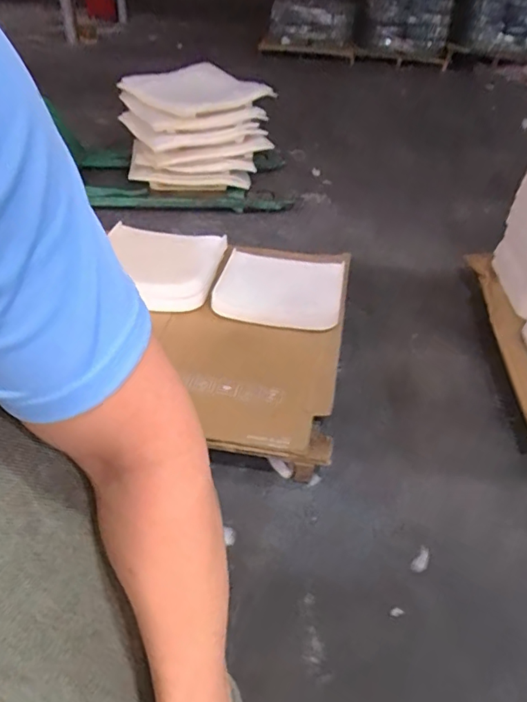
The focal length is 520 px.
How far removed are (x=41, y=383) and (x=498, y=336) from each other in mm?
2008

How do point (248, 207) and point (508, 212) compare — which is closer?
point (508, 212)

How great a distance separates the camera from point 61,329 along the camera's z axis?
263 millimetres

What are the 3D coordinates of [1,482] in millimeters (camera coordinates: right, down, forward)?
(-159, 79, 314)

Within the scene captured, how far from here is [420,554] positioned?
4.299ft

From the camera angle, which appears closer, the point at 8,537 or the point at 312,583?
the point at 8,537

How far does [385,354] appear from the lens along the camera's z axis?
197.3 centimetres

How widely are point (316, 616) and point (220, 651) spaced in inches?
37.21

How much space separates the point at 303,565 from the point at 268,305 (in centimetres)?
89.2

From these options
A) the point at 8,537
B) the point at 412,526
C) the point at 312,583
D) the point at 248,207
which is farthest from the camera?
the point at 248,207

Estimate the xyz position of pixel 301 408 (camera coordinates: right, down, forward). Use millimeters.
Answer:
(114, 172, 1548)

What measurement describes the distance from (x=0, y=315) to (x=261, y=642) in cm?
114.2

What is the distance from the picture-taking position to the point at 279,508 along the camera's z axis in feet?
4.736

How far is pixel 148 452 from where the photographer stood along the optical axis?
12.45 inches

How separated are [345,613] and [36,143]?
4.110 feet

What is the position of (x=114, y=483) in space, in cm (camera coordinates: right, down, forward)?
(-9.6, 8.5, 33.4)

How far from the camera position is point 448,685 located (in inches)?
43.59

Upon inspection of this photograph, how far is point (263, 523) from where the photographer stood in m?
1.401

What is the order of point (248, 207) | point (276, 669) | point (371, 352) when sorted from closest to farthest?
point (276, 669) → point (371, 352) → point (248, 207)

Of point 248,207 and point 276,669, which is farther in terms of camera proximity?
point 248,207

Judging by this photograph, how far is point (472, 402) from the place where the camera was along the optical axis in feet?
6.004

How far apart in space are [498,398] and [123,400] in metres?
1.769

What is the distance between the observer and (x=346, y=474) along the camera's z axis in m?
1.600
